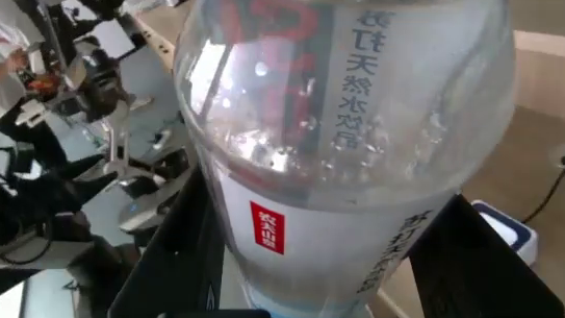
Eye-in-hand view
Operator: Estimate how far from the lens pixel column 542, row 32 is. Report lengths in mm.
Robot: Approximately 436 mm.
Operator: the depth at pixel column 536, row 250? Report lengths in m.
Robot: Approximately 0.464 m.
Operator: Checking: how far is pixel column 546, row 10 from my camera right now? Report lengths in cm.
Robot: Approximately 46.0 cm.
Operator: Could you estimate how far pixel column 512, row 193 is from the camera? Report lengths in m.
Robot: Approximately 0.585 m.
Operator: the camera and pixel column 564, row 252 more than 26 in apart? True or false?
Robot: False.
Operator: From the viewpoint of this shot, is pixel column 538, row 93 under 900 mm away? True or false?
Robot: True.
